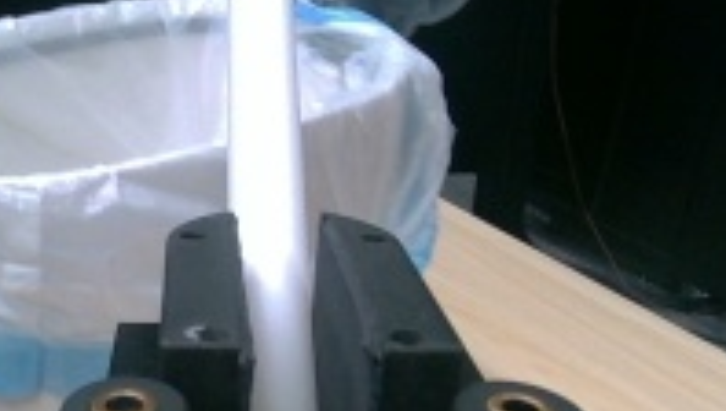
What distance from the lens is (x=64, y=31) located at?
0.362 metres

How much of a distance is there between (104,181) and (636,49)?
1.535 meters

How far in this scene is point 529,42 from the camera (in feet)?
5.283

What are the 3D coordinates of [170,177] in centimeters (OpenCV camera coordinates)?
(-5.5, -0.8, 22.4)

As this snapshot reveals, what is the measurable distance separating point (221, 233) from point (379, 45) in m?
0.230

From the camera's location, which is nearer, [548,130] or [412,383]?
[412,383]

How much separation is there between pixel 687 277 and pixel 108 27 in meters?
1.611

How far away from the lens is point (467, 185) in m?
1.744

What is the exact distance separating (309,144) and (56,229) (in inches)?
3.34

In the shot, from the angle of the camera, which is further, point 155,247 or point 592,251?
point 592,251

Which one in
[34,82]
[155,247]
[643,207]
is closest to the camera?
[155,247]

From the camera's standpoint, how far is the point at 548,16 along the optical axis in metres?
1.595

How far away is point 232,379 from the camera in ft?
0.237

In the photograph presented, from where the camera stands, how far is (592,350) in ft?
1.822

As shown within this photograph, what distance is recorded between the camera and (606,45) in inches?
64.78

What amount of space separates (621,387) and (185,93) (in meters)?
0.322

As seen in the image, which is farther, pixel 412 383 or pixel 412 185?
pixel 412 185

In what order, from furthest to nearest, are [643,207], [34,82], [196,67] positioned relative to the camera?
1. [643,207]
2. [196,67]
3. [34,82]

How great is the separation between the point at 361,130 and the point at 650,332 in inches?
14.88

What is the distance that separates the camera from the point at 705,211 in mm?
1685

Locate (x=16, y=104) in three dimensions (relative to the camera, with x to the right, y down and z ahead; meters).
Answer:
(-0.164, -0.049, 0.357)

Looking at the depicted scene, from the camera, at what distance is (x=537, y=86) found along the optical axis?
5.511 ft

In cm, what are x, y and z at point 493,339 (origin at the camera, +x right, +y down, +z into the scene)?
(8.3, 8.9, 55.8)
